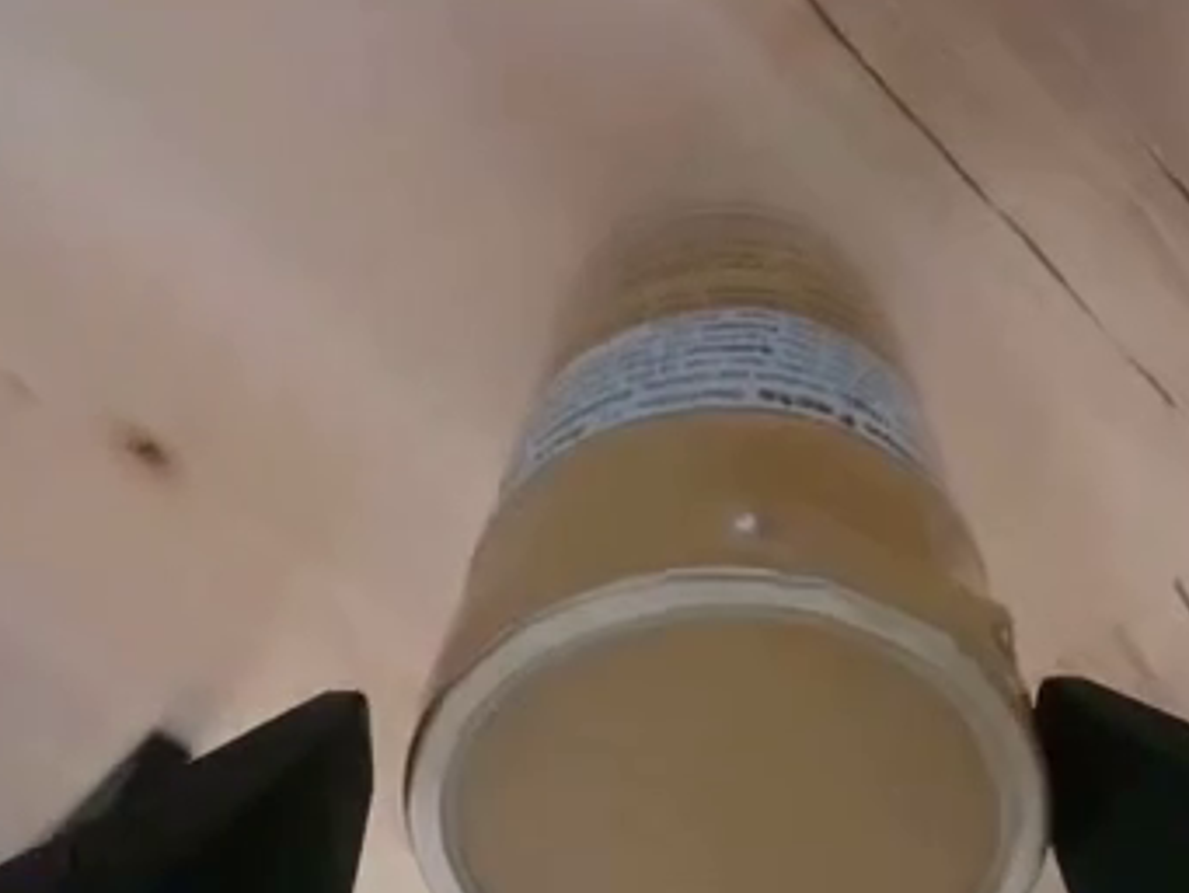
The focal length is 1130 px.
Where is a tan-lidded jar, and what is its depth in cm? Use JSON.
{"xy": [730, 776], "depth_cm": 10.9}
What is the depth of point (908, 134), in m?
0.175
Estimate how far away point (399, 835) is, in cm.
26.6
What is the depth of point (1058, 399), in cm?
19.6
